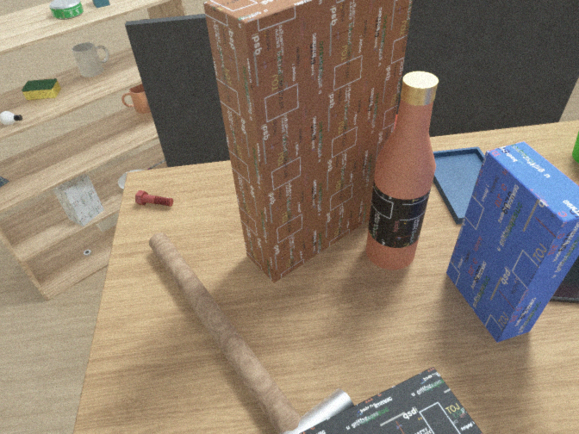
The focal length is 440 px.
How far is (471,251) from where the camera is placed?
46.3 centimetres

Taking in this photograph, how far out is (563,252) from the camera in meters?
0.368

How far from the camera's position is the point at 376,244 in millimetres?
517

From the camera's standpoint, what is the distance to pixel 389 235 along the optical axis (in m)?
0.494

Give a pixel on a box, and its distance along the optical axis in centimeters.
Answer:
(519, 238), 38.7 centimeters

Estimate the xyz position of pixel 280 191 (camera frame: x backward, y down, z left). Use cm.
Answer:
(-44.0, -2.5, 0.9)

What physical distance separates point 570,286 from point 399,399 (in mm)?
278

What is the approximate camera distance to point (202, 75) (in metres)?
0.919

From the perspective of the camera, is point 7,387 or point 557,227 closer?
point 557,227

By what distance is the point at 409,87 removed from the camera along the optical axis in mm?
386

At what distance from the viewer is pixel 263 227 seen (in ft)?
1.540

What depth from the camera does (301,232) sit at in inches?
19.91

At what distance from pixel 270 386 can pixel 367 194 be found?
0.260 meters

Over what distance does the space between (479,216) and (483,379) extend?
15.9cm

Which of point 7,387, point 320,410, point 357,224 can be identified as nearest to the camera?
point 320,410

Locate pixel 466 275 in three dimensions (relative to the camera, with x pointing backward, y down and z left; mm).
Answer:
(-484, 64, -193)

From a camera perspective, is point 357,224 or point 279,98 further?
point 357,224

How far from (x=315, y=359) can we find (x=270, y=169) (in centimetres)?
20.1

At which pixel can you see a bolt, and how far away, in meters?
(152, 199), 0.623 meters
